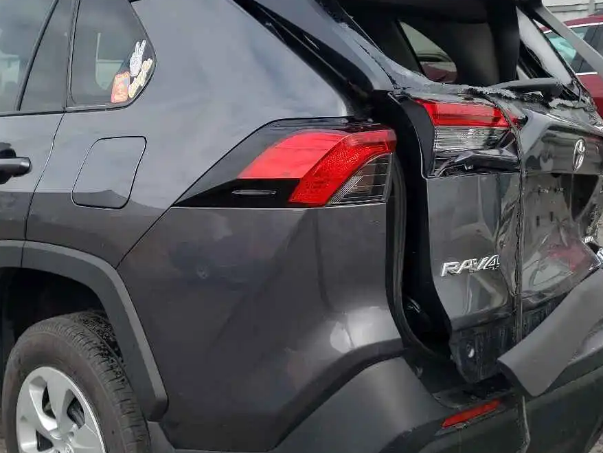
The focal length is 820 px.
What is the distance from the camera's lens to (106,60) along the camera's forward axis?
2.41 m

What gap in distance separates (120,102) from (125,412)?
87 centimetres

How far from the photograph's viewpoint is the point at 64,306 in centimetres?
260

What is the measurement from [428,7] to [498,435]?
1.32 metres

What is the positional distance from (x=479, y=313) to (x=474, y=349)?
3.5 inches

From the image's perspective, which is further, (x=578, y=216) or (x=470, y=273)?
(x=578, y=216)

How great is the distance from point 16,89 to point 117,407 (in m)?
1.20

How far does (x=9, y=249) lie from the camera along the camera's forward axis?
97.2 inches

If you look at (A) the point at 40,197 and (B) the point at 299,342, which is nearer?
(B) the point at 299,342

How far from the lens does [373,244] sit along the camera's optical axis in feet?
6.38

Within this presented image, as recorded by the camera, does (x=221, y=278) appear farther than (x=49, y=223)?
No

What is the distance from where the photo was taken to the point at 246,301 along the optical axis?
6.34 ft

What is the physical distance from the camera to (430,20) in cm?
270

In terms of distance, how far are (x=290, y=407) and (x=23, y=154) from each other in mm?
1209

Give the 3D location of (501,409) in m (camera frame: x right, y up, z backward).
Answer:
(0.50, -0.46, -2.12)

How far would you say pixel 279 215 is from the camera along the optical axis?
189cm

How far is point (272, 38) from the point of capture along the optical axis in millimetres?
2049

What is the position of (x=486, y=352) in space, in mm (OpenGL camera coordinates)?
(455, -315, -2103)

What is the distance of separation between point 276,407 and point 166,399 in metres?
0.31

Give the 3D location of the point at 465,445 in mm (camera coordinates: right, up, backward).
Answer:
(389, -525, -2017)

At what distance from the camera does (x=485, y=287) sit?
2.11m
